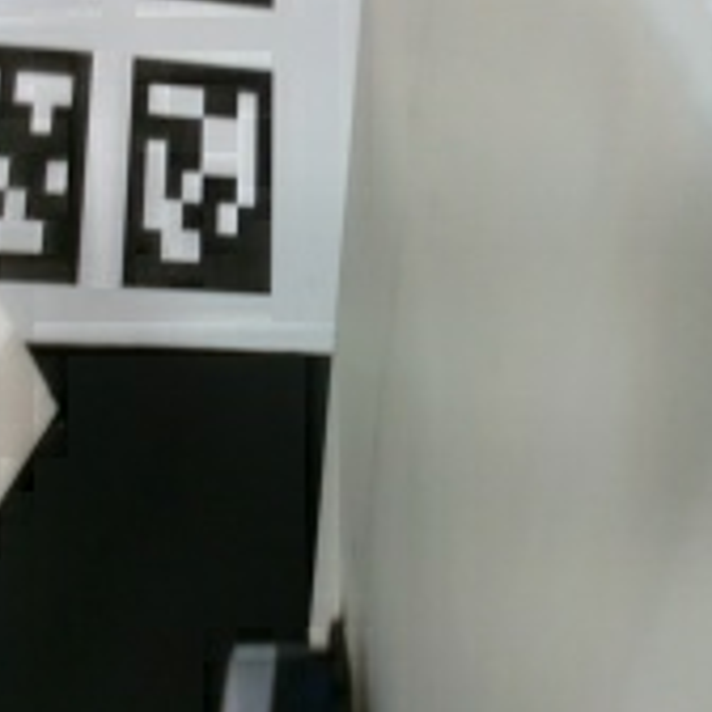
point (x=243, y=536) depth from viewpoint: 0.206 meters
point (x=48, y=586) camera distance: 0.194 meters
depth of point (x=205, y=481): 0.207 meters
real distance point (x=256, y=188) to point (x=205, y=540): 0.069 meters
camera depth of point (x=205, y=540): 0.204 meters
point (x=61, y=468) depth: 0.201 meters
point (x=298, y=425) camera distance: 0.215 meters
